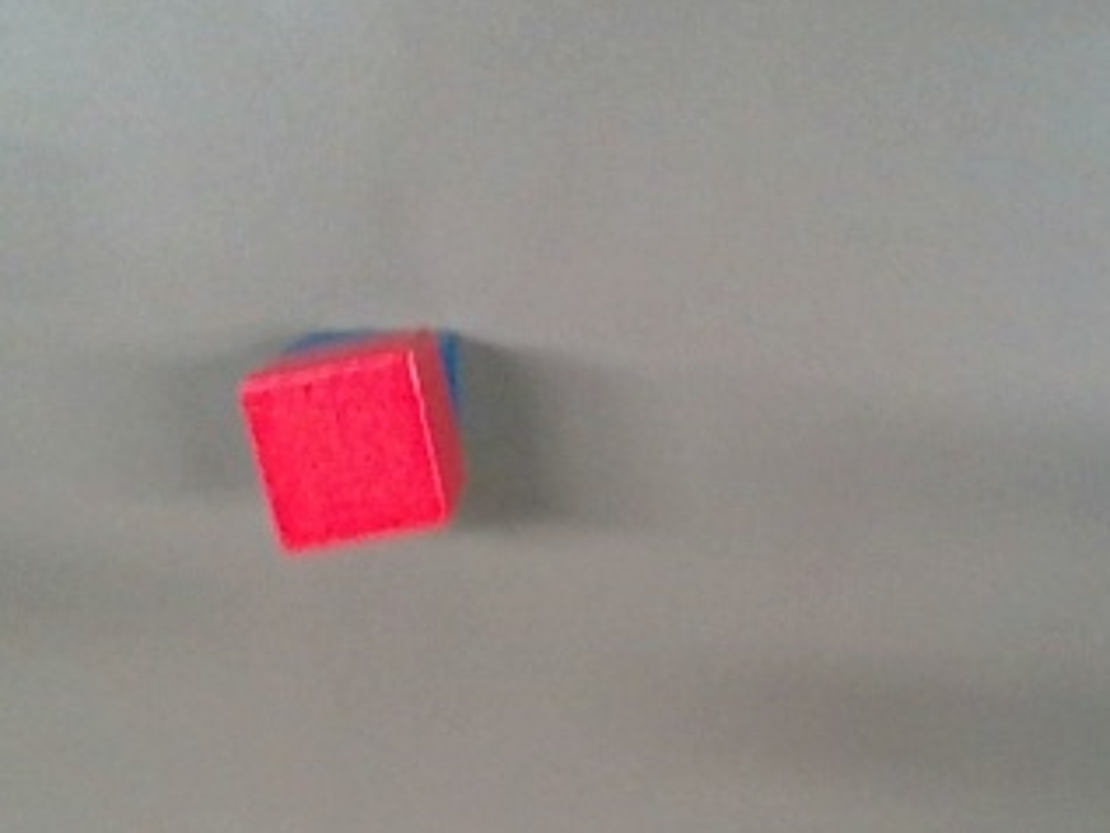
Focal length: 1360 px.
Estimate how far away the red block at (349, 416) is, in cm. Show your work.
Actual size ≈ 5.3 cm
Edge pixels: (337, 347), (372, 536)
Apparent size = √((372 - 337)² + (536 - 347)²) = 192 px
Distance = focal length · actual size / apparent size = 1360 · 5.3 / 192 = 37.5 cm
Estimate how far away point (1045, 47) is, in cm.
41.6
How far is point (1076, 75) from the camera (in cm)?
41.8
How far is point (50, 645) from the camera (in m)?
0.485
